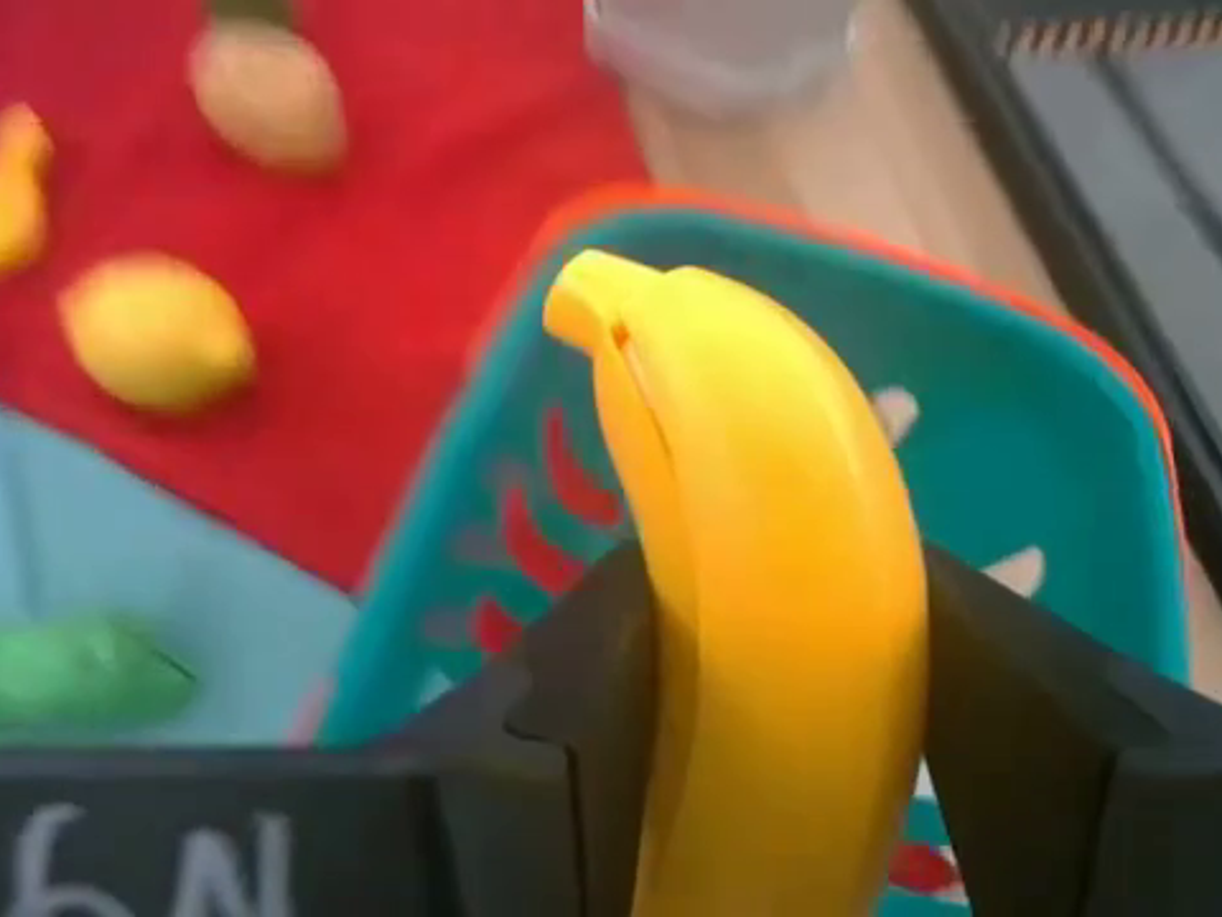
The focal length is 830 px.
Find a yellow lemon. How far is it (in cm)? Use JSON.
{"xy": [156, 329], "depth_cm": 23.9}
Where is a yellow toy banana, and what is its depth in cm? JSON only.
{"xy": [749, 447], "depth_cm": 9.1}
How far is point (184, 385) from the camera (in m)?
0.25
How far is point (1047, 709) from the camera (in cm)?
6.7
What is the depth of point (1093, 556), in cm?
20.8
